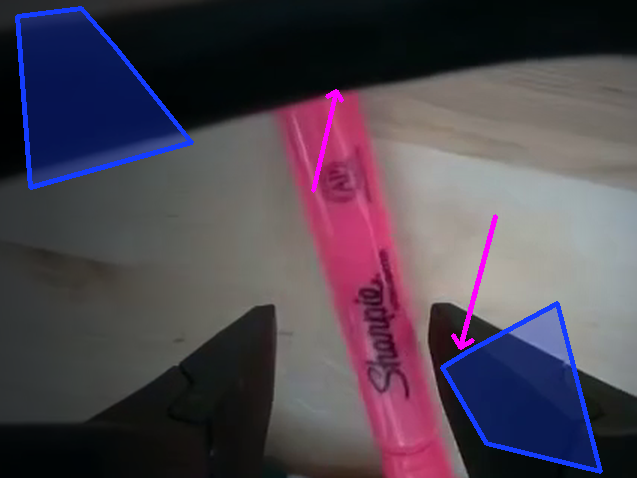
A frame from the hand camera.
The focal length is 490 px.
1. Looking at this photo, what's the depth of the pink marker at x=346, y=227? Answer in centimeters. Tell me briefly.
Roughly 10.2 centimeters from the viewpoint.
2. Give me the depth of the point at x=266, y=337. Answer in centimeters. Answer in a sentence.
The depth is 8.9 centimeters.
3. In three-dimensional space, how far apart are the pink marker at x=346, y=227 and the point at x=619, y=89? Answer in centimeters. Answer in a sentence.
They're about 6.7 centimeters apart.
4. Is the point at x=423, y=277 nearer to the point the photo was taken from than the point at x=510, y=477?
No.
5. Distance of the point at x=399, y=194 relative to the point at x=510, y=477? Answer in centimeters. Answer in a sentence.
I'd say 6.3 centimeters.
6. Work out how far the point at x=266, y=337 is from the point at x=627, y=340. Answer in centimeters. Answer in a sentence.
The distance is about 9.4 centimeters.
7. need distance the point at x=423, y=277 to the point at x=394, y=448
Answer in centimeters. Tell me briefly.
4.1 centimeters
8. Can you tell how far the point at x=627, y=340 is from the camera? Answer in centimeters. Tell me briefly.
Roughly 12.2 centimeters from the viewpoint.
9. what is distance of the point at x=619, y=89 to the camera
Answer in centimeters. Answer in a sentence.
I'd estimate 10.6 centimeters.
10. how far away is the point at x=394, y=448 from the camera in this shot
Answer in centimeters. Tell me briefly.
11.3 centimeters.
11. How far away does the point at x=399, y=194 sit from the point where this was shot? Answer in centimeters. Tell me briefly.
Depth: 11.4 centimeters.
